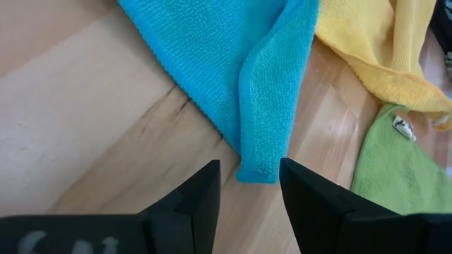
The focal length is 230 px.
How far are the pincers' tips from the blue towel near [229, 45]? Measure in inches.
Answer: 2.8 inches
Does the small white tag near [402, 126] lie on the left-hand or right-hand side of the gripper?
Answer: right
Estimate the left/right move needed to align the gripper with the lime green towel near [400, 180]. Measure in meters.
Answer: right by 0.157 meters
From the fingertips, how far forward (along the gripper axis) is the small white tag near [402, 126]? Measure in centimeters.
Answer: 12.1 centimeters
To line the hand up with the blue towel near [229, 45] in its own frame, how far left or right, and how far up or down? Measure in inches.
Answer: left by 0.4 inches / up by 2.2 inches
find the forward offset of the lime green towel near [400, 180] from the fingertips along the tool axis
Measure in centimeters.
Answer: 9.4 centimeters
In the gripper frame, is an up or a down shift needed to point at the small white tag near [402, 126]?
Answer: down
